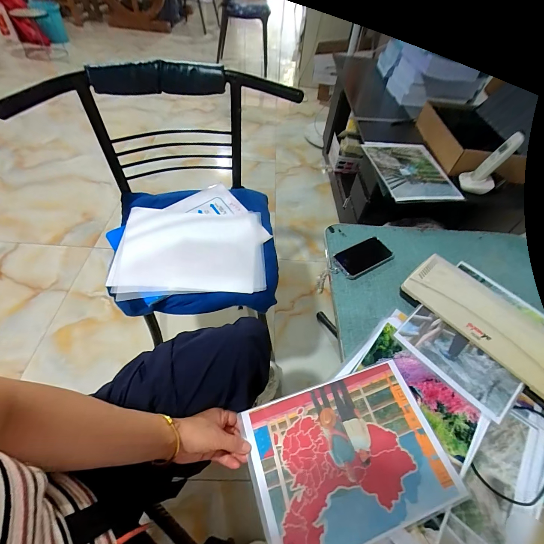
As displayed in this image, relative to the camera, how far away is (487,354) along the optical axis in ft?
1.71

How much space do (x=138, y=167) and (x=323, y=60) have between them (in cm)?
202.8

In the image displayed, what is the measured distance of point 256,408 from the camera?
0.46 metres

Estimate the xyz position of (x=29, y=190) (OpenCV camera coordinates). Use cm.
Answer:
(-134.8, -45.1, 150.6)

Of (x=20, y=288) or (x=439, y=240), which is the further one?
(x=20, y=288)

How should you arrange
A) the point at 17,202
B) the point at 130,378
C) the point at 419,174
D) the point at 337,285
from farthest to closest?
the point at 17,202
the point at 419,174
the point at 337,285
the point at 130,378

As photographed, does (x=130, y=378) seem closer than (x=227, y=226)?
Yes

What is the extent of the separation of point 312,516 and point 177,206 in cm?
67.7

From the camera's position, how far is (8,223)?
1.26 metres

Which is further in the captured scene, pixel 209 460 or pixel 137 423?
pixel 209 460

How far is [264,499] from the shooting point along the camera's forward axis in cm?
38.8

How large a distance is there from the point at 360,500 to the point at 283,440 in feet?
0.44

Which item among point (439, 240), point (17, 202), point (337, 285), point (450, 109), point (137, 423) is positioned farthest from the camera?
point (17, 202)

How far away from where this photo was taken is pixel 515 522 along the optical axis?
390 millimetres

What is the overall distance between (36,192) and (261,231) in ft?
5.18

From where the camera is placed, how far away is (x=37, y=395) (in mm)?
300

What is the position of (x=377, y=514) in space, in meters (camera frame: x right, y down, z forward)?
(0.152, 0.349, 0.391)

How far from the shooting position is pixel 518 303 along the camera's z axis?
609 millimetres

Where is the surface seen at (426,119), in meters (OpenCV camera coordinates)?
(0.575, -0.568, 1.008)

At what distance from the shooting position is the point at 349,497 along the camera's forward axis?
1.311 feet

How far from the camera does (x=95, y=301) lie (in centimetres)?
105.4

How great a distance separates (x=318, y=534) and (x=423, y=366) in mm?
323

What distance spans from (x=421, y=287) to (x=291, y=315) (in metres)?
0.57
